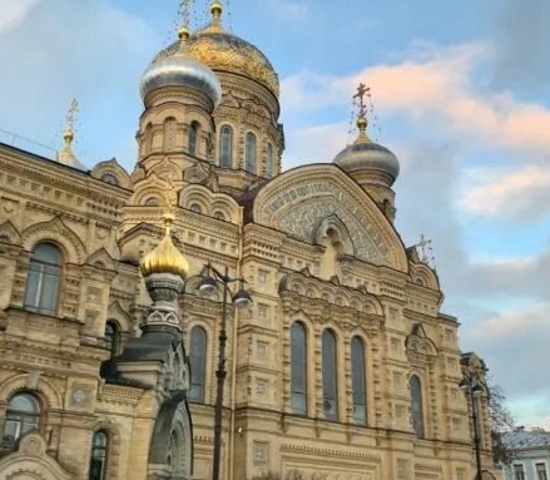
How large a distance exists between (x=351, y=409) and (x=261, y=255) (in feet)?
22.4

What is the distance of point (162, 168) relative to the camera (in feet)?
91.8

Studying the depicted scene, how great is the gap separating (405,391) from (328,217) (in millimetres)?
7727

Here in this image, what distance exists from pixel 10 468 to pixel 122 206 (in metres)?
7.20

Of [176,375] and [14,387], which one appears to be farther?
[176,375]

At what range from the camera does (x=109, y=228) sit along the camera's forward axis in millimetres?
19528

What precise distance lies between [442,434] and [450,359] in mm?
3461

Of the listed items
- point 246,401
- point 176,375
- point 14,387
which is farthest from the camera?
point 246,401

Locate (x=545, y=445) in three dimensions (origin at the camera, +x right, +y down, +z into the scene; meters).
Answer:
(20.04, 15.22, 54.51)

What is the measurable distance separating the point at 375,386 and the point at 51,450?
1567 centimetres

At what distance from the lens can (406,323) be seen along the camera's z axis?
32330 mm

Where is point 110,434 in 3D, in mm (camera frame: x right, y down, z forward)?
(-3925, 4656, 18198)

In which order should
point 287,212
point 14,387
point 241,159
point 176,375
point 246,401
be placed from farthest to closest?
1. point 241,159
2. point 287,212
3. point 246,401
4. point 176,375
5. point 14,387

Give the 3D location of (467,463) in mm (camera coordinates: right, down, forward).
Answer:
(8320, 9623, 31914)

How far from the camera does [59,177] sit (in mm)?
18895

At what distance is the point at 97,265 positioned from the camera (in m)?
19.0

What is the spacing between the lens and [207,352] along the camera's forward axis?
25.5 metres

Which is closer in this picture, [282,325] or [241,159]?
[282,325]

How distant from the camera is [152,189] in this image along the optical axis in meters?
27.5

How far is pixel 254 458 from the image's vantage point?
24476 millimetres

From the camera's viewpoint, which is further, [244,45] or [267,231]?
[244,45]

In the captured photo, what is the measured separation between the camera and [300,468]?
84.7 feet

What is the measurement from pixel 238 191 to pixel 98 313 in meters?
16.0
